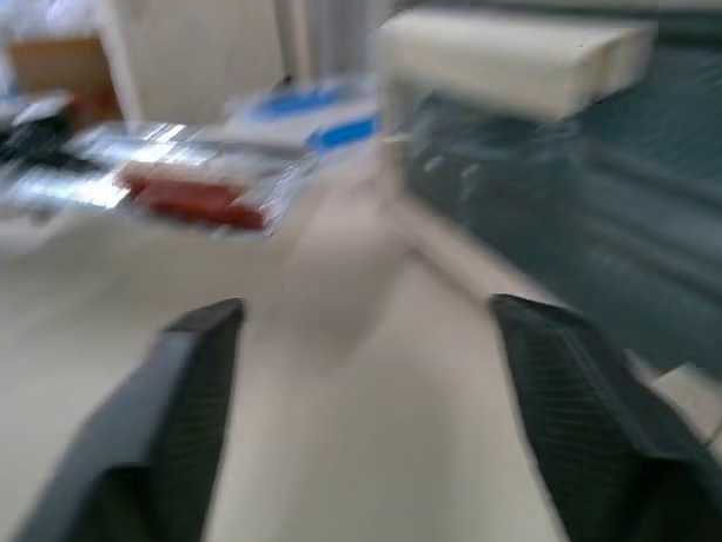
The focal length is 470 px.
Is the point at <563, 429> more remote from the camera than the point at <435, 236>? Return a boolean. False
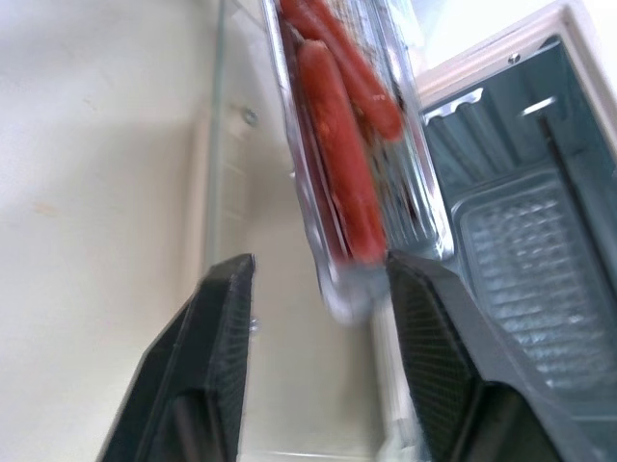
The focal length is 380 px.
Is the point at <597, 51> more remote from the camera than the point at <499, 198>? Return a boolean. False
